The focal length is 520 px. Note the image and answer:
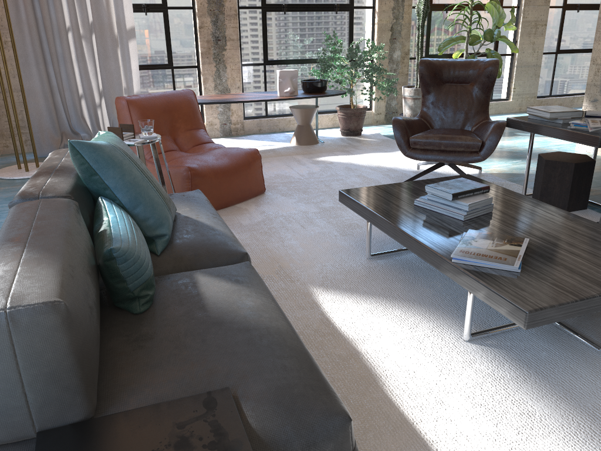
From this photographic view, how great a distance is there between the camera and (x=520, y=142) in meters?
5.69

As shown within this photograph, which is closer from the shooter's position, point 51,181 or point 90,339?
point 90,339

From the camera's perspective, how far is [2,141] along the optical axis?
549 centimetres

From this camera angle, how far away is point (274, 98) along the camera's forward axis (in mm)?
5314

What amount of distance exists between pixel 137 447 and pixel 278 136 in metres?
5.33

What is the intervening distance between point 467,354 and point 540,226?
79 centimetres

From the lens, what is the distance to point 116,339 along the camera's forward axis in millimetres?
1488

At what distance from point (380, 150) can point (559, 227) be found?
3.11 m

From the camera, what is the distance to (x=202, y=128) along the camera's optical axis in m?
4.18

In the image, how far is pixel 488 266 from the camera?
200 cm

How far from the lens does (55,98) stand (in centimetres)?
539

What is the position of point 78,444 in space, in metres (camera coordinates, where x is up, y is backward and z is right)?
(-0.45, -1.08, -0.46)

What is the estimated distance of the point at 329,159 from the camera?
5.00m

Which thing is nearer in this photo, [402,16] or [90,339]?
[90,339]

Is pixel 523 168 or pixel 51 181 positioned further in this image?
pixel 523 168

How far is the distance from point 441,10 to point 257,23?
2508 millimetres

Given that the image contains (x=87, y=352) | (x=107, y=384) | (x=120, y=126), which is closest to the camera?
(x=87, y=352)

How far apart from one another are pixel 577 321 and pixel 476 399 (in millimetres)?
753

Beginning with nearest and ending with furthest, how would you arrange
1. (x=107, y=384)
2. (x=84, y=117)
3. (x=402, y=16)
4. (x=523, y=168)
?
(x=107, y=384) → (x=523, y=168) → (x=84, y=117) → (x=402, y=16)

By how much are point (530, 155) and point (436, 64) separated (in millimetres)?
1187

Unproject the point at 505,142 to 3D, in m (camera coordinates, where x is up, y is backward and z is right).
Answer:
(0.91, -5.70, 2.24)

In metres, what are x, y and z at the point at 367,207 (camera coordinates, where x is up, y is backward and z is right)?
(0.10, -2.71, 0.35)

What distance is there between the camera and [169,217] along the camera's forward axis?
2123mm
